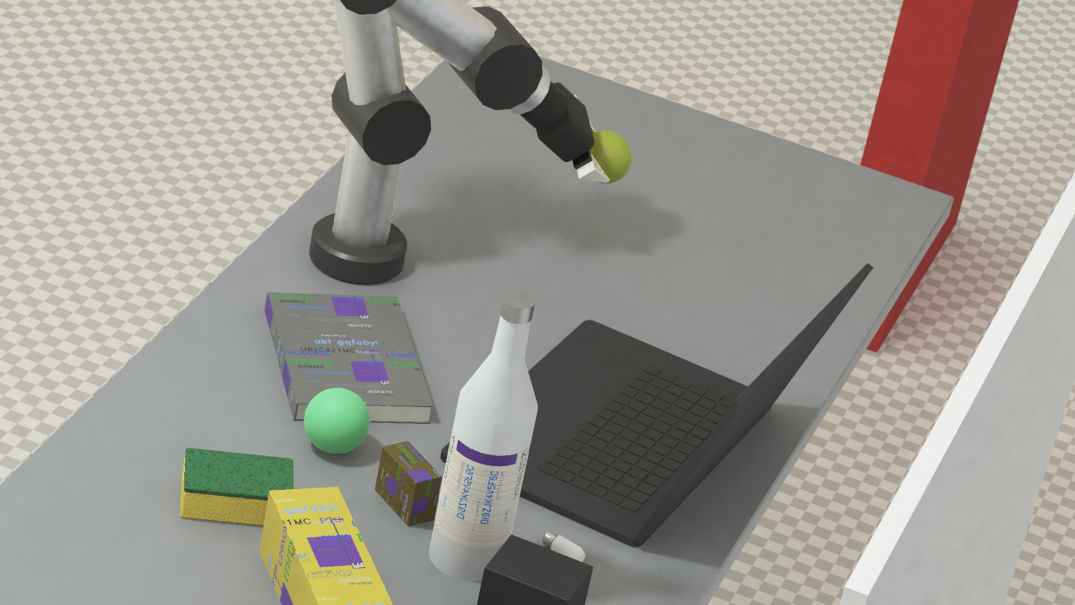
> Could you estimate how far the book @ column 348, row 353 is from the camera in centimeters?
336 cm.
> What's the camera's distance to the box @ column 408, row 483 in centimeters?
313 cm.
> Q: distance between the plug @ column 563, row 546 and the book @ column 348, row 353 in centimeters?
36 cm.
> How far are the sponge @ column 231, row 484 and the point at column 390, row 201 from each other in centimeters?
52 cm.
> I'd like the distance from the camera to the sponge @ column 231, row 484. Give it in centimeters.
309 cm.
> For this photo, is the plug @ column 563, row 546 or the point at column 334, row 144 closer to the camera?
The plug @ column 563, row 546.
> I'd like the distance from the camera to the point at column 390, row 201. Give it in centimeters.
350 cm.
